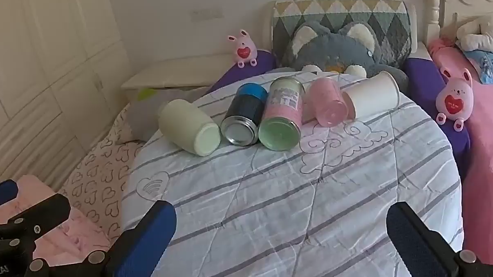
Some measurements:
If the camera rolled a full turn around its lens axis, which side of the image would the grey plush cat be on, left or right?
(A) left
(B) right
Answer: B
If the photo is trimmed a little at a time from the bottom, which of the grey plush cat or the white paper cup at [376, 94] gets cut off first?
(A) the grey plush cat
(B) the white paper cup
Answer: B
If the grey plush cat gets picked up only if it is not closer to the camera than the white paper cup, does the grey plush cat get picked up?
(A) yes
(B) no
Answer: A
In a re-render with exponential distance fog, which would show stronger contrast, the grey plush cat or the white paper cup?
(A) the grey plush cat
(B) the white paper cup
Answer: B
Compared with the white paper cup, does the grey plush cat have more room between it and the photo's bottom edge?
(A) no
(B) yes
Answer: B
